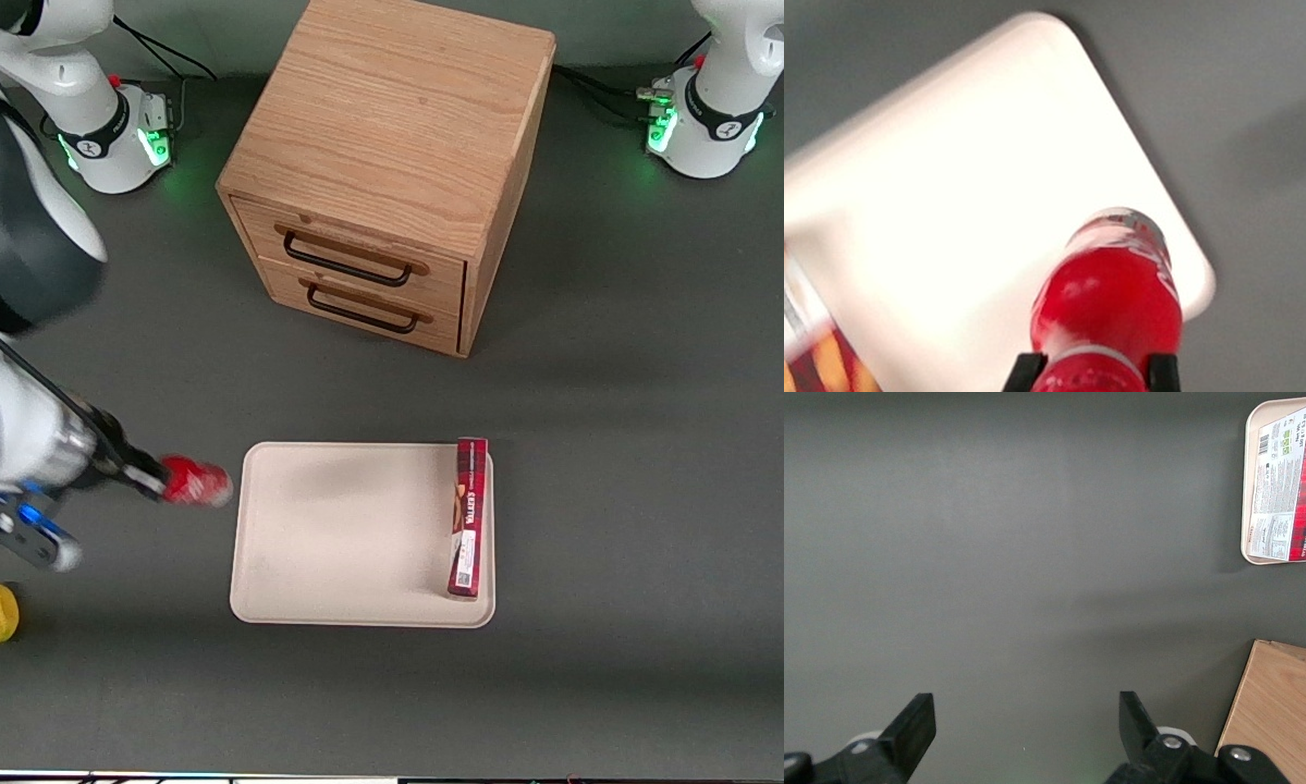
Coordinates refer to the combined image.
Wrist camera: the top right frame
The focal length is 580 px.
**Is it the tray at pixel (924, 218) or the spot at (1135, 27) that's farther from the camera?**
The tray at pixel (924, 218) sits farther back.

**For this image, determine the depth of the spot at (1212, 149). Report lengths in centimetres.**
Estimated at 41.7 centimetres.

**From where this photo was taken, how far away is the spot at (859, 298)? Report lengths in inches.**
Maybe 19.6 inches.

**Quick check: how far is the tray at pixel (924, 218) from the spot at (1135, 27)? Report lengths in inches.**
That's roughly 8.7 inches.

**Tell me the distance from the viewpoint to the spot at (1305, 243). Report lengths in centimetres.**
The spot at (1305, 243) sits about 42.2 centimetres away.

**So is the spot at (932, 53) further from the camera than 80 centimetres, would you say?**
no

